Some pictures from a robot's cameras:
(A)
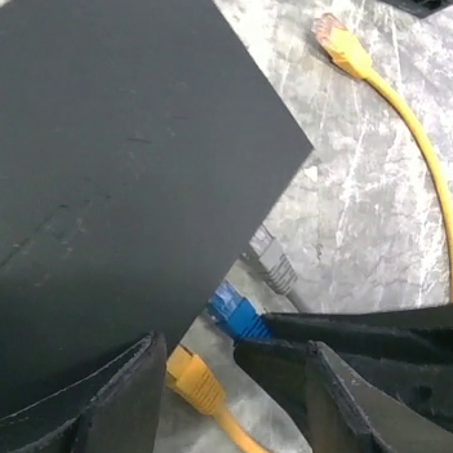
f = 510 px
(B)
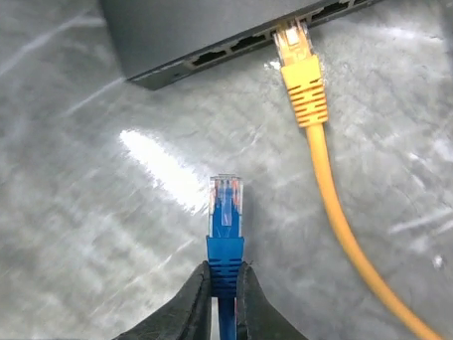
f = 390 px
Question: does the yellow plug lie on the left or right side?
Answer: right

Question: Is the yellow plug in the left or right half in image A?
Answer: right

